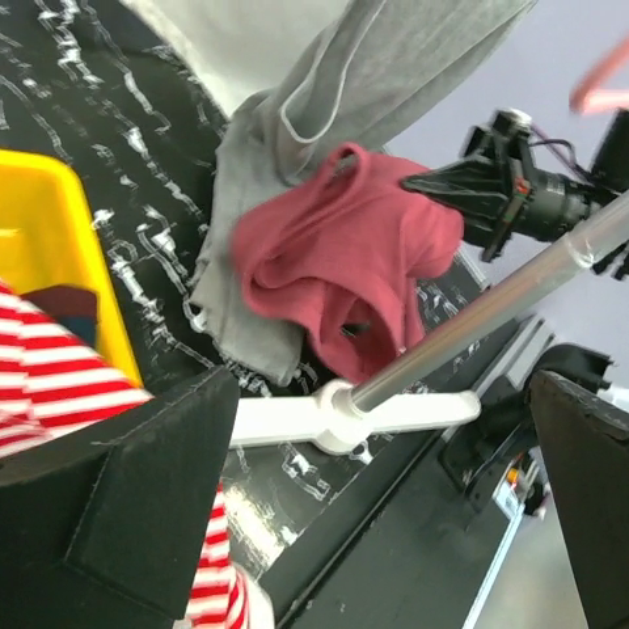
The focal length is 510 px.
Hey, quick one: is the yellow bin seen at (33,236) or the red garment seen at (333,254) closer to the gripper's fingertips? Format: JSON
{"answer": "red garment"}
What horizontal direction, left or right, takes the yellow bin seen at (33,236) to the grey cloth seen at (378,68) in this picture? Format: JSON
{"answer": "right"}
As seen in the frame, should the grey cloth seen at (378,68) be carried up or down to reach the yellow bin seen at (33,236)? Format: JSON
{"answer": "down"}
